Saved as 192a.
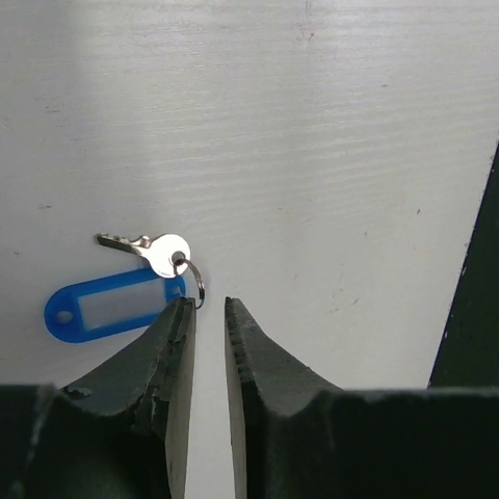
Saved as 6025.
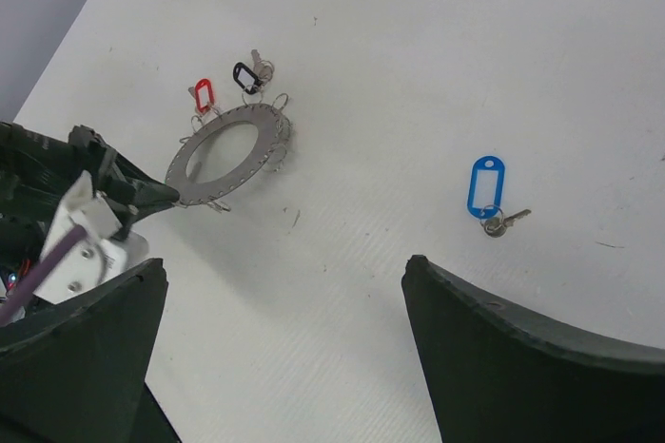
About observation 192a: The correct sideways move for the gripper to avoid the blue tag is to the right.
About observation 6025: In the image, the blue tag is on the right.
